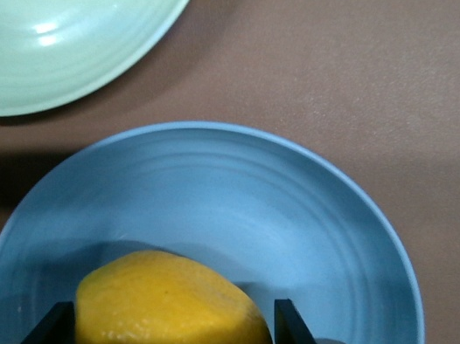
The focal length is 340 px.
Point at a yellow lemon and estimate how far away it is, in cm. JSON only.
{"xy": [175, 321], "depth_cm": 11.7}
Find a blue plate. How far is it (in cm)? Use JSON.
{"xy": [266, 198], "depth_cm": 15.4}
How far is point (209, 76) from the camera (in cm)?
15.8
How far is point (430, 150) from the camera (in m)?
0.155
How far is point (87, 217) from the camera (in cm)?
16.0
